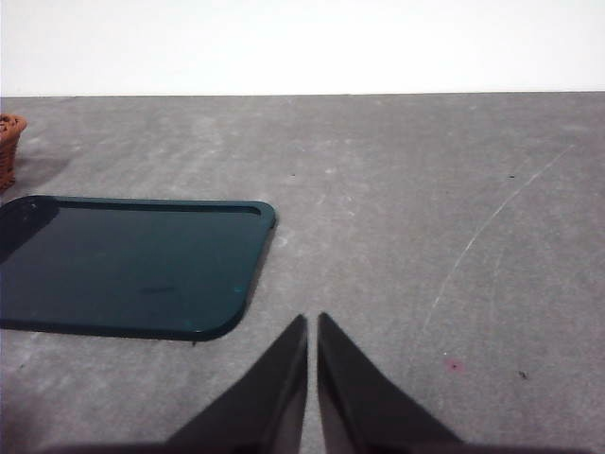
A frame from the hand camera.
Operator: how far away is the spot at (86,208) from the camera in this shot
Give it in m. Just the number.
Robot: 0.413
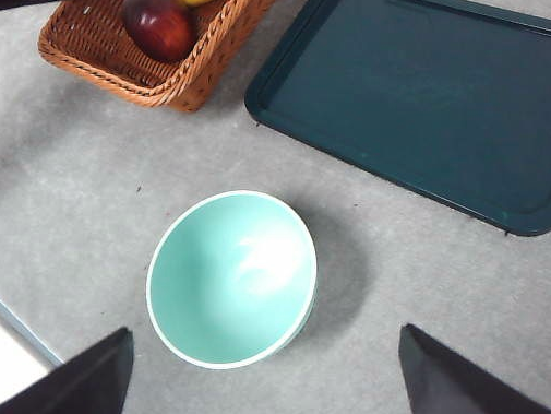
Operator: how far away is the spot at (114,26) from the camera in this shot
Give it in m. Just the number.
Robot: 0.512
